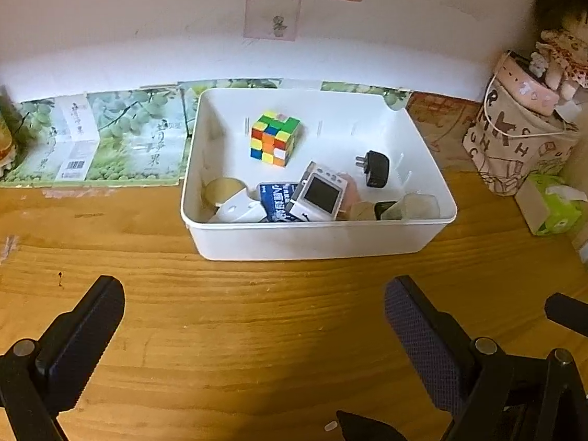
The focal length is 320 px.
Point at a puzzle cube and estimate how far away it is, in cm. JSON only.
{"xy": [275, 131], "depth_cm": 44.1}
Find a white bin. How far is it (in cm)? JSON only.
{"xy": [342, 124], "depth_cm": 50.4}
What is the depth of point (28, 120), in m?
0.47
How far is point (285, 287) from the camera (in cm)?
35.2
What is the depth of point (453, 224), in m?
0.41
